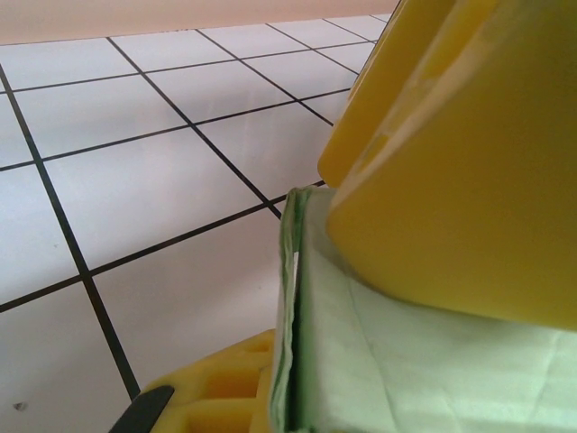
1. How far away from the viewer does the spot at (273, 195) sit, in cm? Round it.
Depth: 22 cm.
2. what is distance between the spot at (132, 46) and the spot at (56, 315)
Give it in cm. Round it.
31 cm
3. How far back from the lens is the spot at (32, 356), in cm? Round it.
Depth: 13 cm.
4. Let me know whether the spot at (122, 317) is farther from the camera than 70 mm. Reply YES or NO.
YES
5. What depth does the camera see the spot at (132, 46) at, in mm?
Its depth is about 357 mm.
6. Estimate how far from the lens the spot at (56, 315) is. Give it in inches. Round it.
It's about 6 in away.
